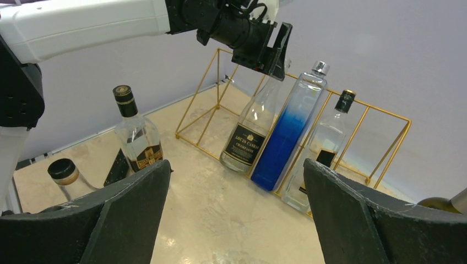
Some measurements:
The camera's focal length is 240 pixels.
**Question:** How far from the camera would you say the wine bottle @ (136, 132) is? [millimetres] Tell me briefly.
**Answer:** The camera is separated from the wine bottle @ (136, 132) by 428 millimeters.

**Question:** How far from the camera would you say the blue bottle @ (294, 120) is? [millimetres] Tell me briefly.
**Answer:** The camera is separated from the blue bottle @ (294, 120) by 532 millimeters.

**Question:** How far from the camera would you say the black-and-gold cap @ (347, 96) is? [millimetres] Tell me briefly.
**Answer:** The camera is separated from the black-and-gold cap @ (347, 96) by 508 millimeters.

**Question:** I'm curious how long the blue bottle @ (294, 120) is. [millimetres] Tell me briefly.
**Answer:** The length of the blue bottle @ (294, 120) is about 313 millimeters.

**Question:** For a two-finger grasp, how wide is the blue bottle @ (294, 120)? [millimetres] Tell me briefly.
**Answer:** The physical width of the blue bottle @ (294, 120) comes out to 68 millimeters.

